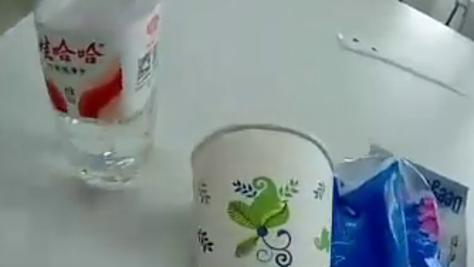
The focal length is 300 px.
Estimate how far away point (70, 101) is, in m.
0.110
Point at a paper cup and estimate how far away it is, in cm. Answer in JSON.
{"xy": [261, 176], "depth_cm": 10.1}
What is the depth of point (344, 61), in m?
0.367
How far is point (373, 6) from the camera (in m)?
0.661
